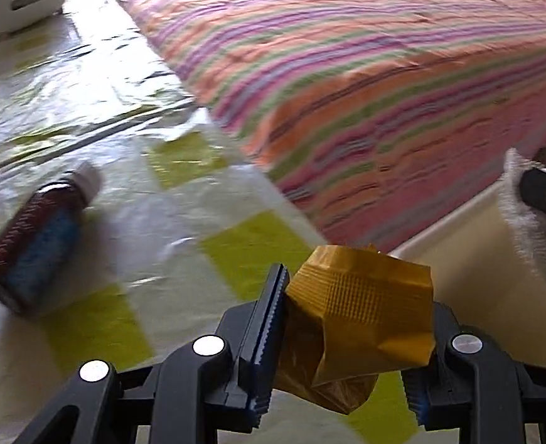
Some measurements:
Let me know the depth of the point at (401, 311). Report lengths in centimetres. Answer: 8.0 centimetres.
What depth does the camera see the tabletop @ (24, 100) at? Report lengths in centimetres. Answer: 36.3 centimetres.
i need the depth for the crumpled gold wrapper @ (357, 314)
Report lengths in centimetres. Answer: 8.1 centimetres.
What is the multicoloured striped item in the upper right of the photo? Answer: It is a piece of striped fabric, resembling a woven cloth or blanket.
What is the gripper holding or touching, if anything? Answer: A crumpled gold-brown wrapper
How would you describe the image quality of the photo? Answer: Somewhat soft and blurry, with visible glare
